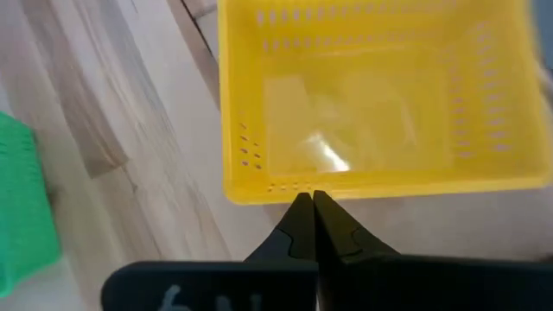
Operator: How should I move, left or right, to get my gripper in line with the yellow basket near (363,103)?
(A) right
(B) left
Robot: A
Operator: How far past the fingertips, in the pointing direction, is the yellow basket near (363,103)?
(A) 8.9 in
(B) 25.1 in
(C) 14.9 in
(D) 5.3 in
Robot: D
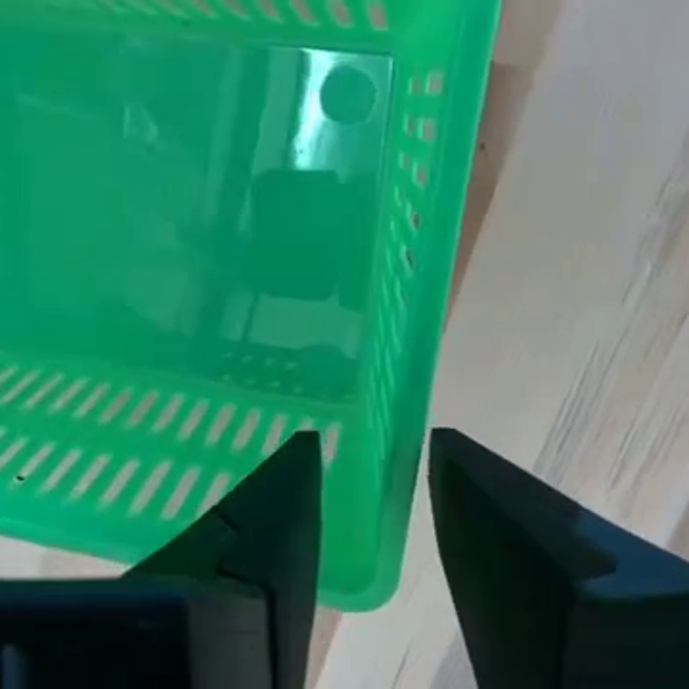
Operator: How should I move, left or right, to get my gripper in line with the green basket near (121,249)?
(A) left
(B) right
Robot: A
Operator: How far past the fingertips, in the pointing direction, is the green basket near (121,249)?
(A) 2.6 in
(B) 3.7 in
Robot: B
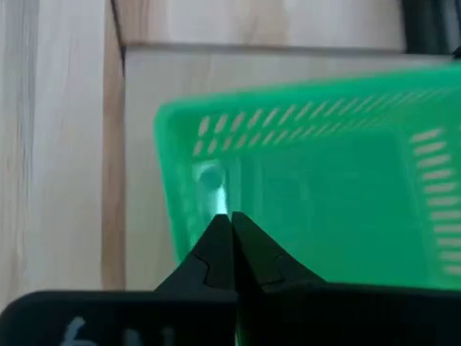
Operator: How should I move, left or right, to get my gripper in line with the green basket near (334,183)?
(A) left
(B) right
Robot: B
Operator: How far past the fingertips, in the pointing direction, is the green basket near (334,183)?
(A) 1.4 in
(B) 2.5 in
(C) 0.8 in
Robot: B
